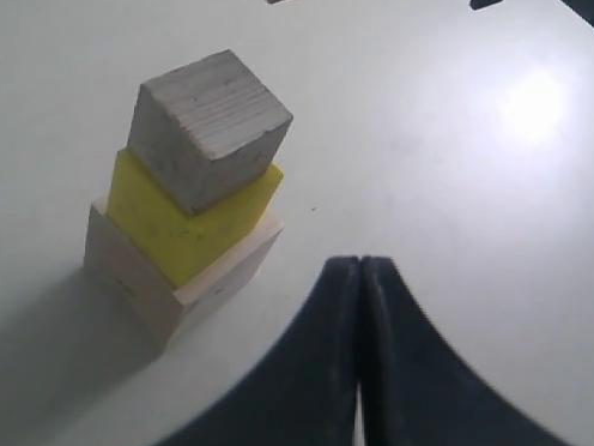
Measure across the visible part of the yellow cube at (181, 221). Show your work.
True size ≈ 7.9 cm
Edges: (107, 214), (253, 228)
Size in pixels = √((253 - 107)² + (228 - 214)²) = 147 px
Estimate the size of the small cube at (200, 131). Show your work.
True size ≈ 6.7 cm
Edges: (152, 174), (258, 80)
Size in pixels = √((258 - 152)² + (174 - 80)²) = 142 px
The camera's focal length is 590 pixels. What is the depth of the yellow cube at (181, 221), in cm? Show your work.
Depth = focal length × true size / size in pixels = 590 × 7.9 / 147 = 31.7 cm
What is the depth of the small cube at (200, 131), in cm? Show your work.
Depth = focal length × true size / size in pixels = 590 × 6.7 / 142 = 27.8 cm
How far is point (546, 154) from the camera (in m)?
0.642
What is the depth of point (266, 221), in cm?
36.4
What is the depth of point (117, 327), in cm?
37.2
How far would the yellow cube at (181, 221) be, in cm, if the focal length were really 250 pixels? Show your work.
Depth = focal length × true size / size in pixels = 250 × 7.9 / 147 = 13.4 cm
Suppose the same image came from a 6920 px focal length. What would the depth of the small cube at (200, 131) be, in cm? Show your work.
Depth = focal length × true size / size in pixels = 6920 × 6.7 / 142 = 326.5 cm
